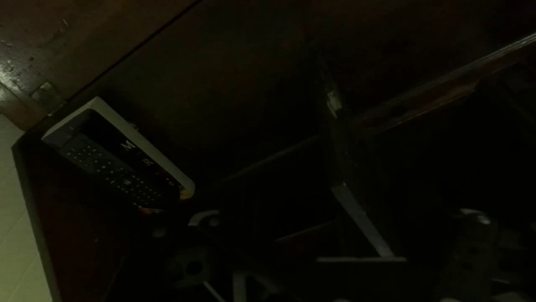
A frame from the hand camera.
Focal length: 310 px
Operator: In the real world, how long is the black remote in centimetres? Tell me briefly.
Robot: I make the black remote about 18.3 cm.
Operator: For a two-finger grasp, how wide is the black remote in centimetres? Tell me briefly.
Robot: Approximately 8.4 cm.
Operator: How far is the black remote from me, looking through this camera in centimetres? Tell me briefly.
Robot: Depth: 41.4 cm.
